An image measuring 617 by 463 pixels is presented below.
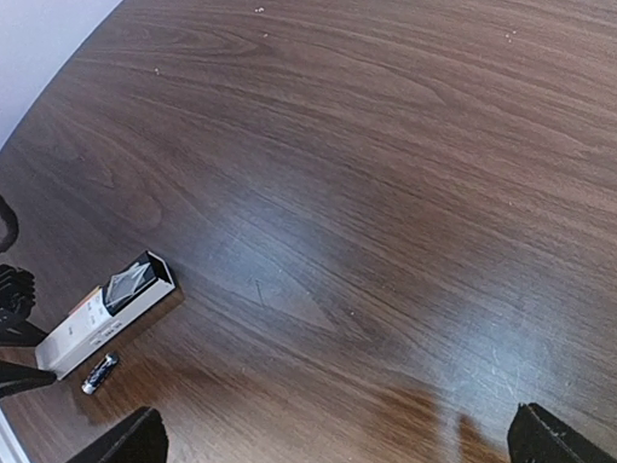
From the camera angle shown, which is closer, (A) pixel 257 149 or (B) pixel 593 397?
(B) pixel 593 397

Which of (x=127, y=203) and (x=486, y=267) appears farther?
(x=127, y=203)

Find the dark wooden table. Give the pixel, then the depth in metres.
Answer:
(424,111), 0.294 metres

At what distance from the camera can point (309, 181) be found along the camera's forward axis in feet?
0.99

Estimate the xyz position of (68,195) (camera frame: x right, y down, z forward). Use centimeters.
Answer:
(-26.7, -3.8, 40.3)

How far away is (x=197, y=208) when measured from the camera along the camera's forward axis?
0.33 m

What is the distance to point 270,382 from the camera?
0.25 meters

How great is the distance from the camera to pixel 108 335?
0.30 metres

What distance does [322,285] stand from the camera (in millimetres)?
265

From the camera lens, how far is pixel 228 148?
343 millimetres

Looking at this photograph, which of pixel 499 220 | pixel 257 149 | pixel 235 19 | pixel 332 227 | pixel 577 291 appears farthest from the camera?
pixel 235 19

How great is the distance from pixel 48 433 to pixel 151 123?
0.32 metres

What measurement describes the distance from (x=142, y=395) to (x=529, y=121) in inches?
13.81

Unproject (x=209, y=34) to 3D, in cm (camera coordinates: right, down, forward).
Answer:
(-11.8, -22.9, 43.4)

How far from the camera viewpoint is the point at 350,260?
266 millimetres

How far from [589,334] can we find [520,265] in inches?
2.42

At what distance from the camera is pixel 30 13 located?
51.1cm

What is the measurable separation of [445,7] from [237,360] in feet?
1.16
